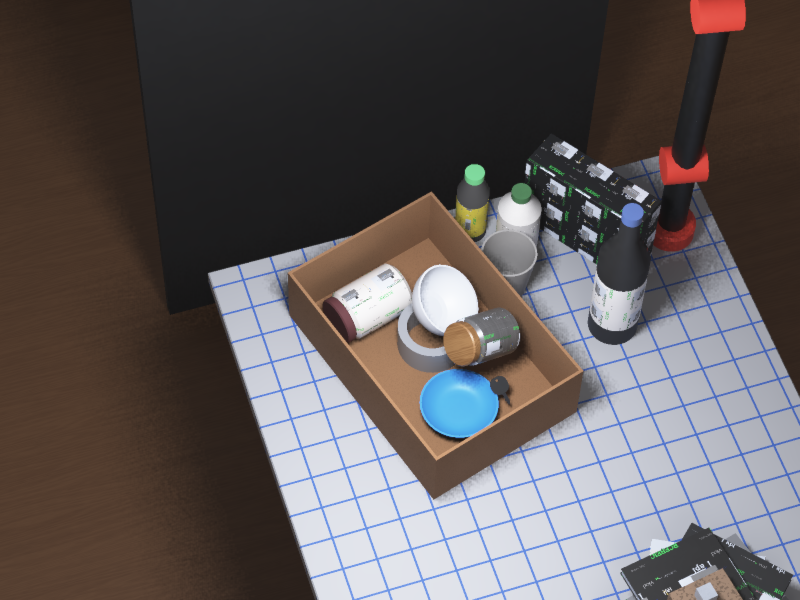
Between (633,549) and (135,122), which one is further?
(135,122)

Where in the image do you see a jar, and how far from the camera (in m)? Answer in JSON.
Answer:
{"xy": [368, 302], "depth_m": 3.474}

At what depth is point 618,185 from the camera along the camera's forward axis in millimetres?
3504

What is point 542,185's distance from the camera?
3550 millimetres

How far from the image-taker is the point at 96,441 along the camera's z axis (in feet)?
13.678

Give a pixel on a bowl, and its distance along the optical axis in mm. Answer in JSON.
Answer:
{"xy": [458, 403], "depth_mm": 3468}

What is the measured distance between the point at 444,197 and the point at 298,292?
875 millimetres

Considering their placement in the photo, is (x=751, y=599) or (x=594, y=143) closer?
(x=751, y=599)

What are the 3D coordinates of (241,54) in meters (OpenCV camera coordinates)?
(-0.254, -0.393, 3.741)

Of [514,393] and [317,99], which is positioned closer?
[514,393]

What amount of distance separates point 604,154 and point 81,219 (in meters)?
1.012

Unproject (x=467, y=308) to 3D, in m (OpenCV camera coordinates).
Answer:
(0.101, 0.013, 3.491)

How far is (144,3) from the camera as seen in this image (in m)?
3.562

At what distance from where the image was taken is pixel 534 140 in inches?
166.05

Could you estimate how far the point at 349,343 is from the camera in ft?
11.563

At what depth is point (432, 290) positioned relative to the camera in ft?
11.466

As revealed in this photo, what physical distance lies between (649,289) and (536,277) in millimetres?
174

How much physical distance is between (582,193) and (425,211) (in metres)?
0.244

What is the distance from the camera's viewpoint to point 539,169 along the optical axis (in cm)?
352.4
